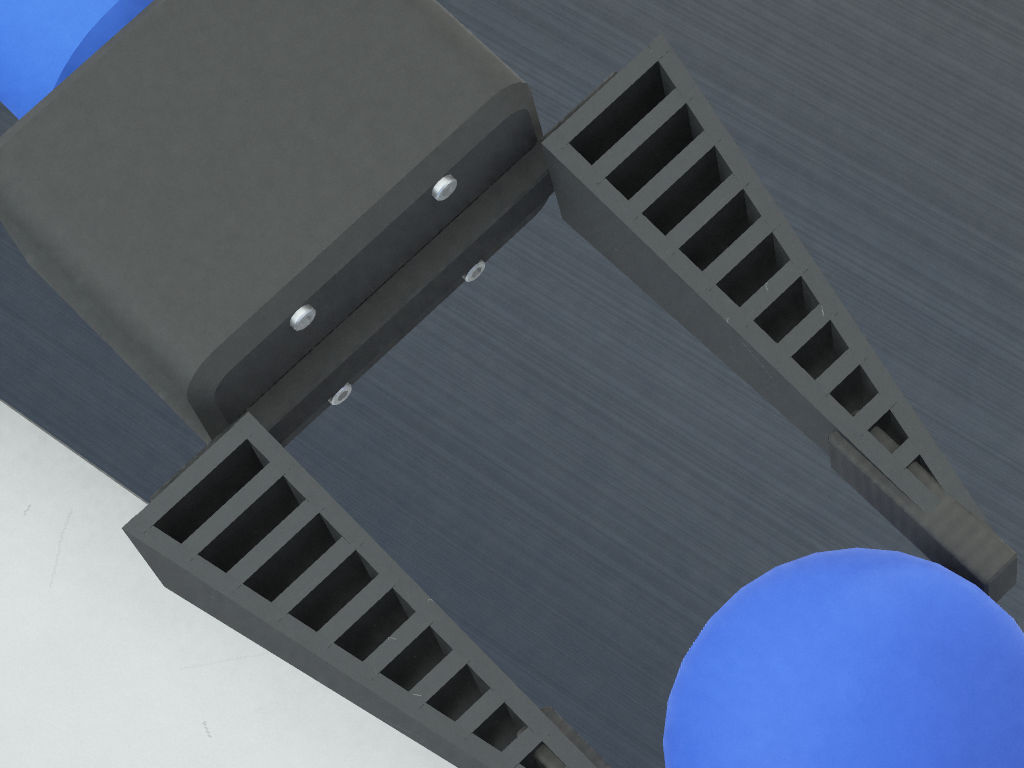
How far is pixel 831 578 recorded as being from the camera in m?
0.578

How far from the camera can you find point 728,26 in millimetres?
1215

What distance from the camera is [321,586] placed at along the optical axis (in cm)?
60.2

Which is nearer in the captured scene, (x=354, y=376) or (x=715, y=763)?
(x=715, y=763)

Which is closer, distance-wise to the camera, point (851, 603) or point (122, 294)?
point (851, 603)

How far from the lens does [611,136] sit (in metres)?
0.632

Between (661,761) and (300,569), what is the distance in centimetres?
89.5

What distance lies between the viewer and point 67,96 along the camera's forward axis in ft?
2.054

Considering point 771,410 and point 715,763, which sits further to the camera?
point 771,410

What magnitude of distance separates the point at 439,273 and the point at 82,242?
0.064 m

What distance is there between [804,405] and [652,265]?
38mm

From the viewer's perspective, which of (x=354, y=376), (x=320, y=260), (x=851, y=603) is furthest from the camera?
(x=354, y=376)

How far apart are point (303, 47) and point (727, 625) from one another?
13.0cm

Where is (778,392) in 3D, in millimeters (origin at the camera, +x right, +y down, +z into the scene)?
(47, 1, 617)

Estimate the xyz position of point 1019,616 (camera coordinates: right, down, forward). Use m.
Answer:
(0.184, 0.084, 1.274)

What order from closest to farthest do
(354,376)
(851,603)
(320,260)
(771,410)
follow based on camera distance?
(851,603)
(320,260)
(354,376)
(771,410)

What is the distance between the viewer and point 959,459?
1.251 meters

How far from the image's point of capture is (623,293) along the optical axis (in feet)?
4.392

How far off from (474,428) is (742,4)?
0.312 meters

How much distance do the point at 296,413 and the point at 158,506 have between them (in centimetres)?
3.4

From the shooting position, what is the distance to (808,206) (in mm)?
1235

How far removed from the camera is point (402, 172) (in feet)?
2.010

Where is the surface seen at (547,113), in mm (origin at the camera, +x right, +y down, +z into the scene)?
(13, -101, 1312)
